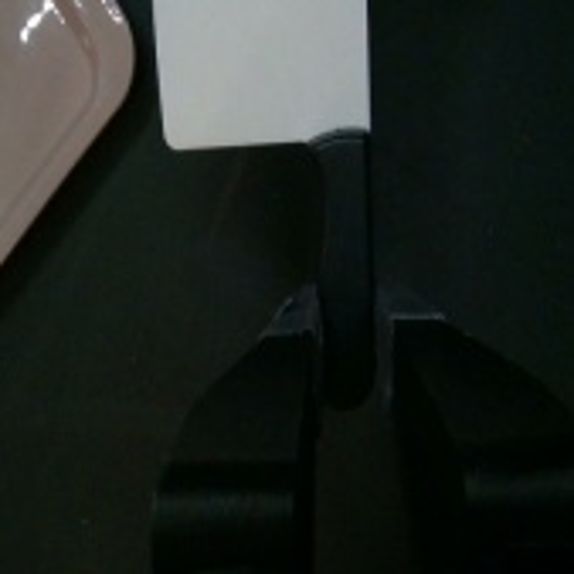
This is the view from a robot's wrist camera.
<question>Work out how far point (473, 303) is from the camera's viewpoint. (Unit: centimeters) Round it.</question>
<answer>18 centimeters, roughly.</answer>
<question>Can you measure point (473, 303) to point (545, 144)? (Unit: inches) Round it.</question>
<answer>About 2 inches, straight-line.</answer>
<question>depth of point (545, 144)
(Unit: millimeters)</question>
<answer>Looks like 180 millimeters.</answer>
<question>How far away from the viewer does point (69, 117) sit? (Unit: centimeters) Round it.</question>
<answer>Approximately 18 centimeters.</answer>
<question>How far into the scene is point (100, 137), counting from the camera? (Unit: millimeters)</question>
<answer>Roughly 186 millimeters from the viewpoint.</answer>
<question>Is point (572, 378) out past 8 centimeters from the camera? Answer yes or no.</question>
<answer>yes</answer>
